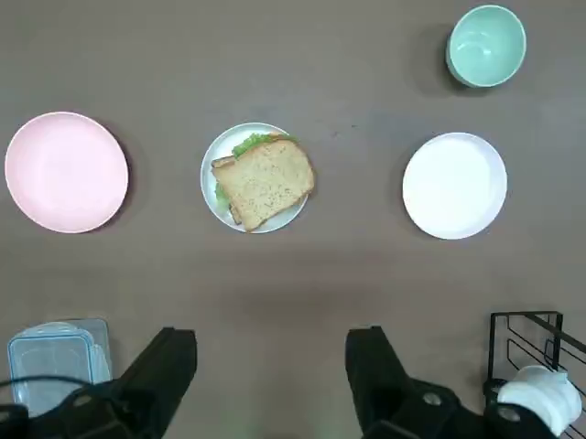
Looking through the camera, the pink plate @ (67, 170) is about 59.8 centimetres away.
From the camera's viewpoint, the closer of the point at (170, 288) and the sandwich @ (263, 181) is the sandwich @ (263, 181).
Measured in 3D, the distance from the pink plate @ (67, 170) to the sandwich @ (263, 181) is 34.3 centimetres.
The distance of the point at (426, 365) from the white plate @ (455, 186) is about 34.2 centimetres.
Seen from the camera, the white plate @ (455, 186) lies at a depth of 62.1 centimetres.
The point at (483, 359) appears at a camera distance of 67.3 centimetres.
